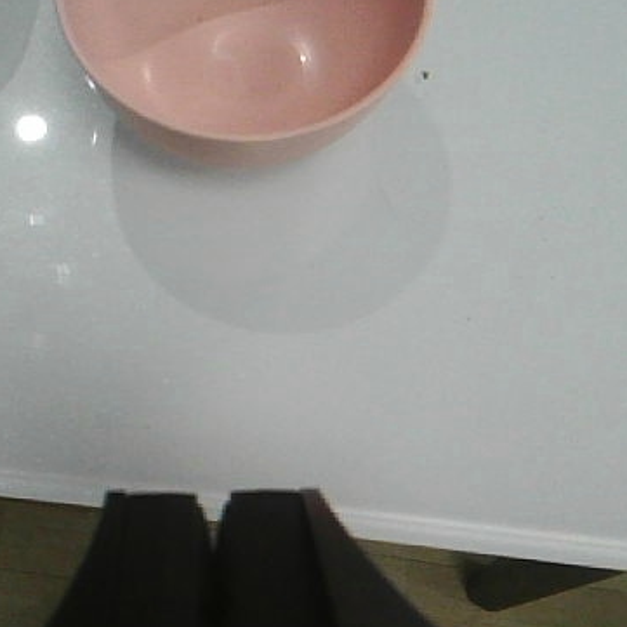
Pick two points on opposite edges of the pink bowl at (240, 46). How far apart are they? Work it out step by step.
Real size ≈ 12.6 cm
Edges: (72, 46), (415, 46)
Size in pixels = 415 - 72 = 343 px
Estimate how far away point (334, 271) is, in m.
0.33
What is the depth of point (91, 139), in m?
0.35
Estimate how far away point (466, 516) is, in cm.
30.0
